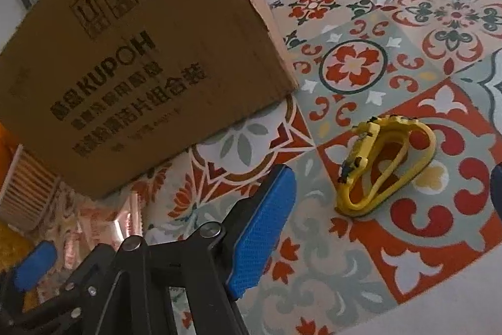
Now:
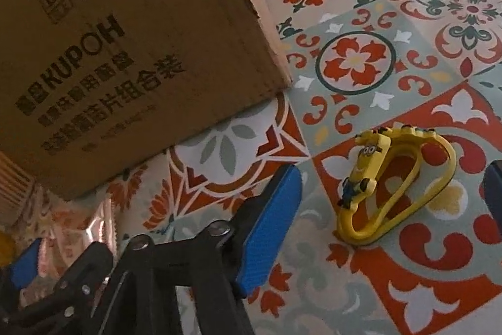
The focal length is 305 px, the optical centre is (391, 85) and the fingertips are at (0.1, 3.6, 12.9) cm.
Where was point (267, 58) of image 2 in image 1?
[277, 66]
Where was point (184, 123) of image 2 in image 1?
[205, 124]
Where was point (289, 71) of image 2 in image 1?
[295, 76]
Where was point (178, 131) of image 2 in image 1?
[200, 131]
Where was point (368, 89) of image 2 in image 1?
[363, 88]
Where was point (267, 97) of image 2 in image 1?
[277, 99]
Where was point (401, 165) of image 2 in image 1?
[391, 150]
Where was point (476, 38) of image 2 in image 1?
[458, 41]
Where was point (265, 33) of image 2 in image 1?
[275, 44]
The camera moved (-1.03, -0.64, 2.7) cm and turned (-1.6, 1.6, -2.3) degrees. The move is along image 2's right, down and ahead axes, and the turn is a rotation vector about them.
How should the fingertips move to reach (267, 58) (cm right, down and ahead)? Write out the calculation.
Match in image 1: (277, 66)
Lens distortion: small
Without the rotation = (277, 66) rotated by (1.6, -1.6, 2.3) degrees = (268, 52)
Shift in y = 52 − 58 = -6 px, too small to triangulate
Depth by eye ≈ 14.7 cm
Right of the camera ≈ -6.3 cm
Down from the camera ≈ -1.4 cm
Offset = (right, down, depth) − fingertips = (-6.3, -1.4, 14.7) − (0.1, 3.6, 12.9) = (-6.4, -5.0, 1.8) cm
Between the fingers? no
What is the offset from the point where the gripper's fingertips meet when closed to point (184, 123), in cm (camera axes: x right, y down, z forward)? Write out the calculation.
Match in image 1: (205, 124)
Lens distortion: too large to triangulate
Depth by eye ≈ 14.5 cm
Right of the camera ≈ -11.9 cm
Down from the camera ≈ 2.2 cm
Offset = (right, down, depth) − fingertips = (-11.9, 2.2, 14.5) − (0.1, 3.6, 12.9) = (-12.0, -1.4, 1.6) cm
Between the fingers? no
